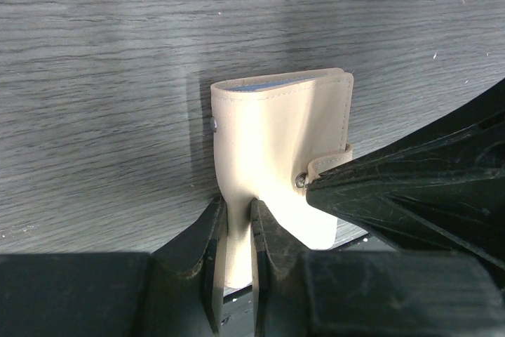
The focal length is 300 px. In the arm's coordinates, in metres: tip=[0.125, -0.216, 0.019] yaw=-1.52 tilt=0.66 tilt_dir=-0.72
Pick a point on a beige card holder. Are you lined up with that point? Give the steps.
Beige card holder: pixel (280, 112)
Spot straight below the gripper: (235, 206)
Error right in the image ≈ 0.014 m
Error up in the image ≈ 0.047 m
Image right, in the arm's axes = (cos(yaw), sin(yaw)) = (cos(-1.52), sin(-1.52)) = (0.051, -0.999)
Image up, in the arm's axes = (-sin(yaw), cos(yaw)) = (0.999, 0.051)
Move = error right · image right + error up · image up = 0.014 · (0.051, -0.999) + 0.047 · (0.999, 0.051) = (0.048, -0.012) m
Goal = tip + move = (0.125, -0.216) + (0.048, -0.012) = (0.173, -0.228) m
Length of the move = √(0.048² + (-0.012)²) = 0.049 m
Lined up (within 0.02 m)? 0.049 ≥ 0.02, so no
